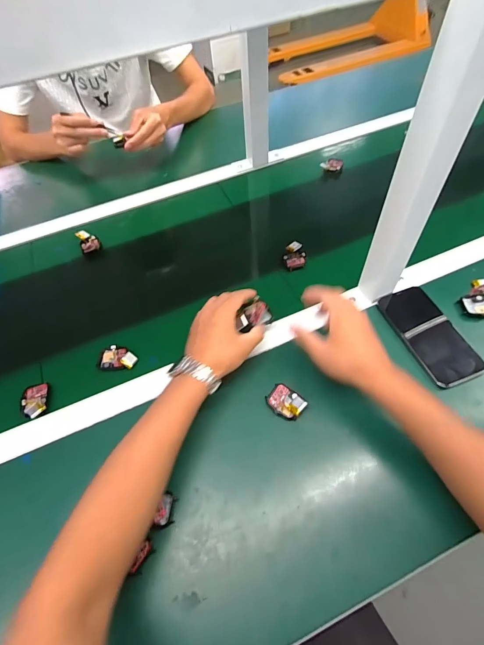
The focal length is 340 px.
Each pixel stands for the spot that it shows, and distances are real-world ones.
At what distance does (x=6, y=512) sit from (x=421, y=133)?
630 millimetres

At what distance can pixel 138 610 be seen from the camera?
1.107ft

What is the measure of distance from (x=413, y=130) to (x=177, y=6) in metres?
0.252

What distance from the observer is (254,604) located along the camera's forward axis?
0.340 metres

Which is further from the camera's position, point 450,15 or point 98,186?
point 98,186

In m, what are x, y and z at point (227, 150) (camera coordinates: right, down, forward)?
(-0.039, -0.476, 0.936)

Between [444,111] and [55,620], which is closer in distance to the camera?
[55,620]

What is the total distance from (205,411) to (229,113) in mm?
832

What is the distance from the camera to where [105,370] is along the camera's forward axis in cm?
49.6

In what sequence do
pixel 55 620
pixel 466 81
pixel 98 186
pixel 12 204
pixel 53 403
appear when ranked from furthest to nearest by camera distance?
pixel 98 186
pixel 12 204
pixel 53 403
pixel 466 81
pixel 55 620

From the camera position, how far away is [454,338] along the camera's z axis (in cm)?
47.9

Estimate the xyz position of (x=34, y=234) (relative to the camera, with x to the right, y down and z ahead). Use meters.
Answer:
(-0.446, -0.190, 0.726)

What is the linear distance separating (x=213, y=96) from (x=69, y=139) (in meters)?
0.428

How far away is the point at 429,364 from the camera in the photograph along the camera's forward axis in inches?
18.02

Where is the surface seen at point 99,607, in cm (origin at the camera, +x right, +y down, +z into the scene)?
(-11.7, 23.5, 27.8)

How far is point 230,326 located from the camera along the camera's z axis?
43.0 cm

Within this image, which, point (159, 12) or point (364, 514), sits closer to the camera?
point (159, 12)

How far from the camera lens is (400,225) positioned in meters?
0.413

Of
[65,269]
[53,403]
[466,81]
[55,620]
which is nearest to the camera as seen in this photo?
[55,620]

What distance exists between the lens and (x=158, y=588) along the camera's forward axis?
34.8cm

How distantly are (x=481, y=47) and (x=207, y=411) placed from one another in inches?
17.38

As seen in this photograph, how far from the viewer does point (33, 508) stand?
422mm

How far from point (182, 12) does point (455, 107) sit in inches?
9.59
